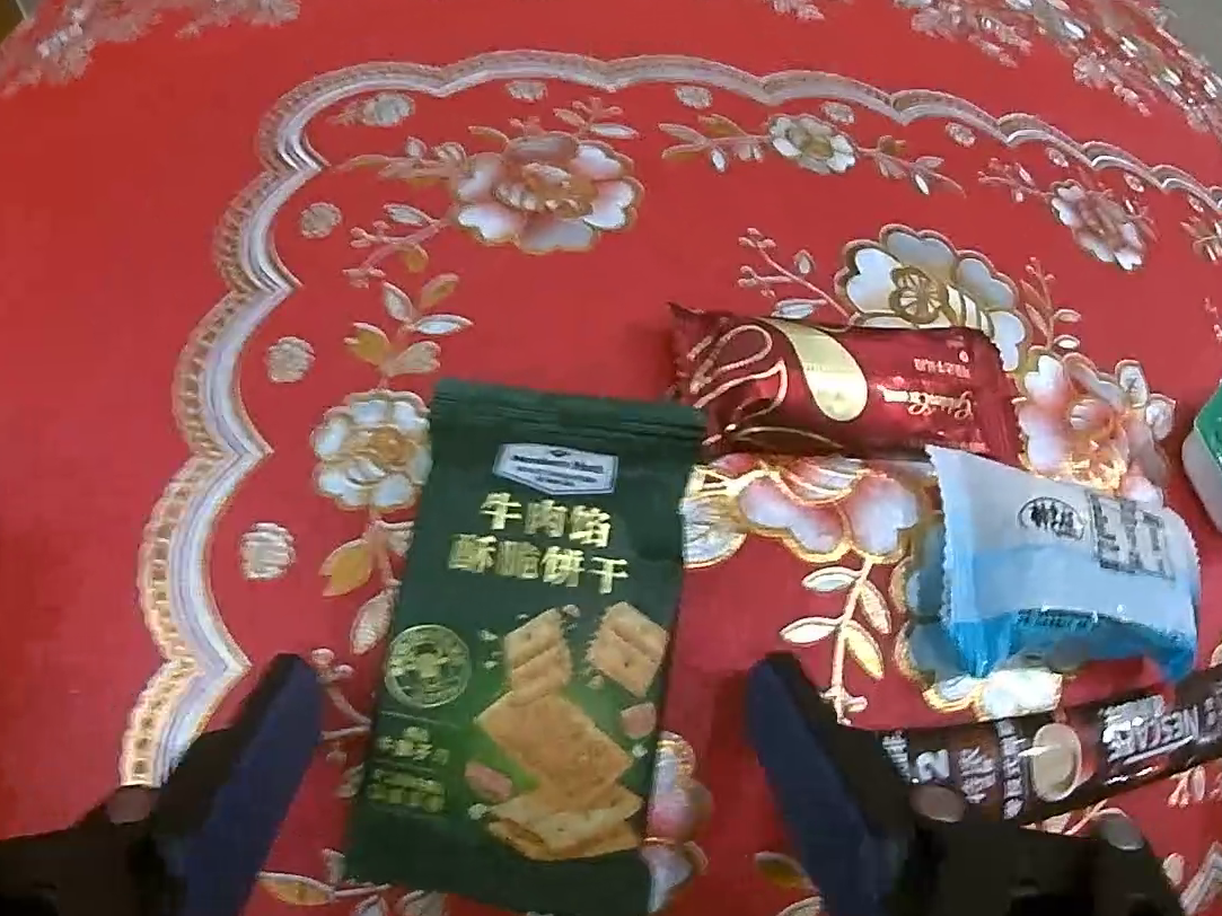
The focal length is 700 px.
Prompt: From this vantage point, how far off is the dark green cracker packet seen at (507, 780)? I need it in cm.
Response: 11.4

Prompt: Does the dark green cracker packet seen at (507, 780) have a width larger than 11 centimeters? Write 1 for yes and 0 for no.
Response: 0

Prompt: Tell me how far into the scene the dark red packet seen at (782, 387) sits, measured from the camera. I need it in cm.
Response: 13.4

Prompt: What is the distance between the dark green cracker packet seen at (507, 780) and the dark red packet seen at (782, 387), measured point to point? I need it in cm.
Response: 9.2

